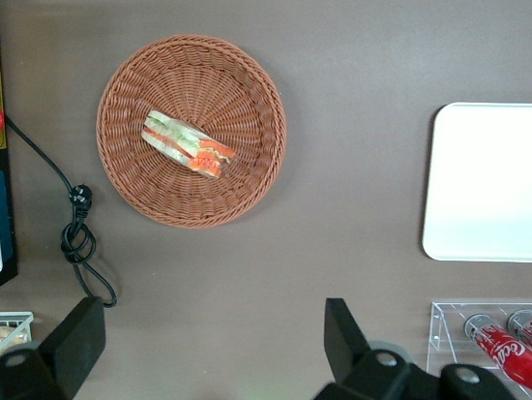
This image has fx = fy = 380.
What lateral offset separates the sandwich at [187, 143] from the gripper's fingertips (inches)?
2.6 inches left.

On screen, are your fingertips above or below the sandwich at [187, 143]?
Below.

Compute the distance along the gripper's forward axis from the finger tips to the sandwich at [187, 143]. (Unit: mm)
Approx. 367 millimeters.

